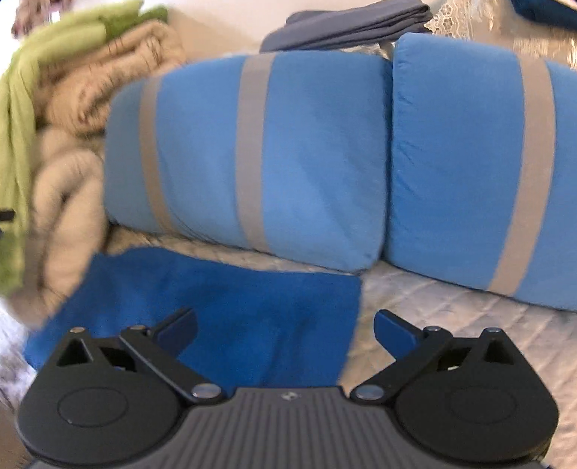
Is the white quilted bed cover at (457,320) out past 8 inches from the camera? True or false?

True

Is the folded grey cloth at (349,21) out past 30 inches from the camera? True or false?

False

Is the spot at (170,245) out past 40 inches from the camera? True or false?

False

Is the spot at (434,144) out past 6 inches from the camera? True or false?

True

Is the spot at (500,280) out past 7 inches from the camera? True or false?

True

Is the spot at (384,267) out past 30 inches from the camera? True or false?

False

